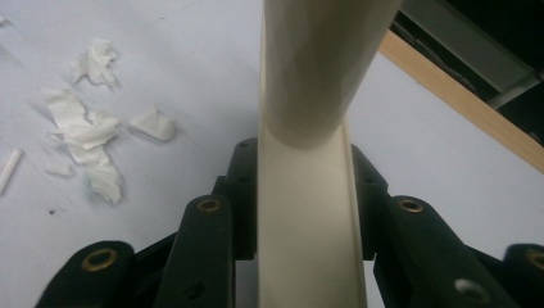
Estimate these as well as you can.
Operator: Which is at a greater distance from the camera, the spot at pixel (69, 182) or the spot at pixel (416, 141)?
Robot: the spot at pixel (416, 141)
Operator: In terms of distance from the camera, does the spot at pixel (44, 37) exceed the spot at pixel (511, 39)? (Y/N)
Robot: N
Operator: what depth is the spot at pixel (46, 87) at
Robot: 15.8 cm
Operator: Depth reading at the spot at pixel (395, 90)?
Robot: 27.2 cm
Operator: The spot at pixel (480, 14) is how far from the camera?
Robot: 122.8 cm
